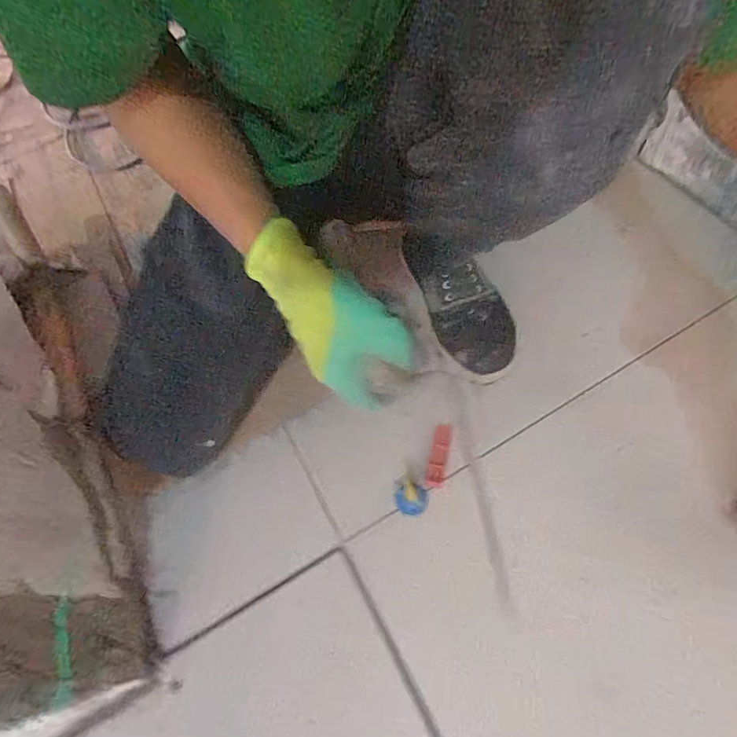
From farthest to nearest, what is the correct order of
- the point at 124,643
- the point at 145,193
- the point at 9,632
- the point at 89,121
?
the point at 89,121 > the point at 145,193 > the point at 124,643 > the point at 9,632

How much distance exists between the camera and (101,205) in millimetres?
730

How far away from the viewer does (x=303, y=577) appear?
1.471 feet

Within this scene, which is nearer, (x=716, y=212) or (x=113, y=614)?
(x=113, y=614)

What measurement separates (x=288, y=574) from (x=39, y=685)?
20.3 centimetres

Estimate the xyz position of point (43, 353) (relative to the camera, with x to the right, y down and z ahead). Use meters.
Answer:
(-0.413, -0.020, 0.568)

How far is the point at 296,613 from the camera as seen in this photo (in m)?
0.441

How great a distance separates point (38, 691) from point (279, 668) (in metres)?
0.191

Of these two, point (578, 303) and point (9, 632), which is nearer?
point (9, 632)

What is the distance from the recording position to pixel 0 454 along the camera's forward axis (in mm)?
372

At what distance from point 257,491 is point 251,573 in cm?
8.4

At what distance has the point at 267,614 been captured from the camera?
1.442 feet

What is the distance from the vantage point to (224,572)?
0.463m

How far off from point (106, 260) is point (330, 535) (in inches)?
20.93

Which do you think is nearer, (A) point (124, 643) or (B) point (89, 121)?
(A) point (124, 643)

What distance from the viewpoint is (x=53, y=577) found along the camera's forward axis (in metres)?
0.363

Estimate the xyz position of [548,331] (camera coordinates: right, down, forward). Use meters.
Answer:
(0.243, -0.050, 0.583)

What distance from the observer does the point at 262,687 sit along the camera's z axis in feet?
1.367

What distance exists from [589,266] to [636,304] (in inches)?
3.14

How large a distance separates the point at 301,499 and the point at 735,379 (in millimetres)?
529

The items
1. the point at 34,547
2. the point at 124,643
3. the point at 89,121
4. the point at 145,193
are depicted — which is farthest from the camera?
the point at 89,121

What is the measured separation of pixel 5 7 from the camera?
0.797 feet

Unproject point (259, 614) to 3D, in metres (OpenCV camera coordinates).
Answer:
(-0.108, 0.244, 0.440)
